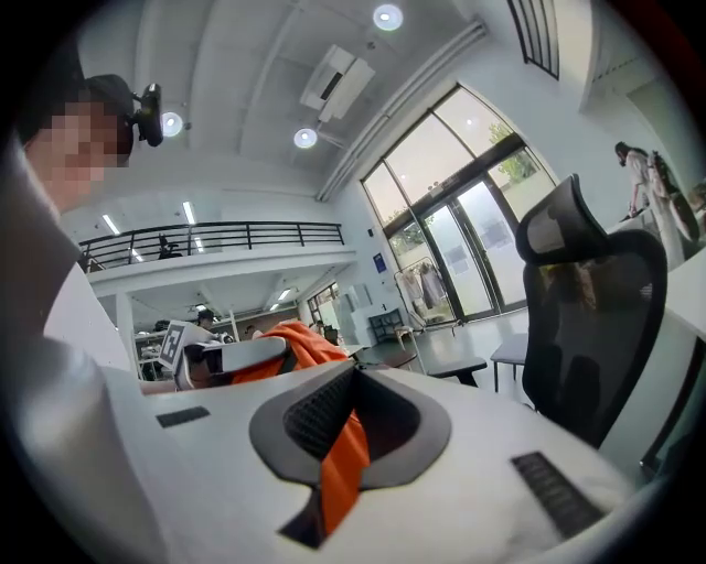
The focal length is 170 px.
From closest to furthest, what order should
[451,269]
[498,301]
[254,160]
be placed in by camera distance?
[498,301]
[451,269]
[254,160]

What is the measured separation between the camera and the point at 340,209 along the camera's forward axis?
4841 mm

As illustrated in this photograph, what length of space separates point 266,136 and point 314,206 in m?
2.400

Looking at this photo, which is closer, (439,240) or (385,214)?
(439,240)

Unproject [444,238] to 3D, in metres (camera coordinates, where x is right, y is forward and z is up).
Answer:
(1.769, 3.004, 0.782)

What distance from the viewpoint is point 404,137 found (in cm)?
315.2

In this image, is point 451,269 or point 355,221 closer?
point 451,269

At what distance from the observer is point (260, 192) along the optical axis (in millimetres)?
3967

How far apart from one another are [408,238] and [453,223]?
1.053m

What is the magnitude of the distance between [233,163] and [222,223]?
215.3cm

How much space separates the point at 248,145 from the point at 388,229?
14.304 feet

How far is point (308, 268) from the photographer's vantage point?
4.055 meters

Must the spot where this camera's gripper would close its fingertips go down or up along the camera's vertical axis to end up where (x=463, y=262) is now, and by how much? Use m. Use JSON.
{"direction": "up", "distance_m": 0.341}

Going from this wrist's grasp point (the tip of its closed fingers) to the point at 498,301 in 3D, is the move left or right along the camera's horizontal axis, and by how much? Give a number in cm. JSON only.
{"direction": "right", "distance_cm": 252.7}

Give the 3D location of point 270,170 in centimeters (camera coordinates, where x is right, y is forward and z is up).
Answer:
(-248.3, 415.8, 322.8)

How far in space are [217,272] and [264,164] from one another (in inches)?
140.40

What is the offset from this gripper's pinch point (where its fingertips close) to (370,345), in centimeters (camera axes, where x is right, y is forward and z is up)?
(40.6, 386.5, -162.8)

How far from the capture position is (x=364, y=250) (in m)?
4.312

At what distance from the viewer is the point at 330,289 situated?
20.581ft

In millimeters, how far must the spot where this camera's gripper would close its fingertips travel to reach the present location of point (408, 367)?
2322

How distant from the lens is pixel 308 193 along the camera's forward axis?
4689mm

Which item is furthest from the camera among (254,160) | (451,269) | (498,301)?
(254,160)

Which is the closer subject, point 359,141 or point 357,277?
point 359,141

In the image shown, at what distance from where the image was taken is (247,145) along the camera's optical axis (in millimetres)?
3256

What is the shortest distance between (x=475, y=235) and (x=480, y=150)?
158.1 cm

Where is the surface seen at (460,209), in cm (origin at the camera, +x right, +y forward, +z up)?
(196.9, 265.2, 126.6)

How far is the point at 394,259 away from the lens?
12.783 feet
